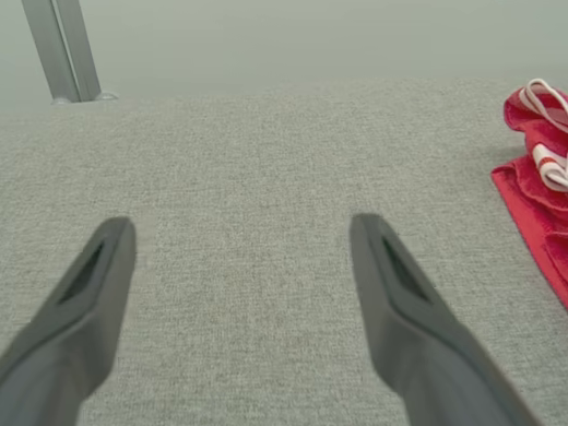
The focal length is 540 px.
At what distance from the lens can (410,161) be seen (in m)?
0.329

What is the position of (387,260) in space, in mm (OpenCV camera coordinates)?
(17, 8, 95)

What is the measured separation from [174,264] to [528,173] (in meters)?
0.187

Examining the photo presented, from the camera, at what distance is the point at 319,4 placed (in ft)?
2.379

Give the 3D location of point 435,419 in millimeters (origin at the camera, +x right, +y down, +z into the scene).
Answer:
(19, 27, 73)

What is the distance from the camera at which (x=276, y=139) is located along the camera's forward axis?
35.6 cm

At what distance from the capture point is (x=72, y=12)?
68.9cm

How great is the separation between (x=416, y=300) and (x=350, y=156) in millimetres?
252

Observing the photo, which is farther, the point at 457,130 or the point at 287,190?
the point at 457,130

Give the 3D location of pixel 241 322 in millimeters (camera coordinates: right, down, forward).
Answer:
(-18, 46, 230)

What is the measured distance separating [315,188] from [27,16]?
22.93 inches

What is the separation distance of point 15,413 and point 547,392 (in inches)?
7.65

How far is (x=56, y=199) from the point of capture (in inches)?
11.92

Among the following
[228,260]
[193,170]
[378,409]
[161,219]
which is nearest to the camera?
[378,409]

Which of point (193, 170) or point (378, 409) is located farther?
point (193, 170)

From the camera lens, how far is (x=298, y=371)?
0.695ft

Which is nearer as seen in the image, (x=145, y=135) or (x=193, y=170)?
(x=193, y=170)

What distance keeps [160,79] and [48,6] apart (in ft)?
0.588

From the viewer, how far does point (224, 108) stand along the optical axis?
407 millimetres

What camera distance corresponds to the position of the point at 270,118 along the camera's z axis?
0.387m

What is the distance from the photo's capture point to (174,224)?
28.1 centimetres

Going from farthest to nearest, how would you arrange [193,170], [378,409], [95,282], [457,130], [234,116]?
1. [234,116]
2. [457,130]
3. [193,170]
4. [378,409]
5. [95,282]

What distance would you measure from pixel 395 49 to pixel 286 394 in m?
0.665
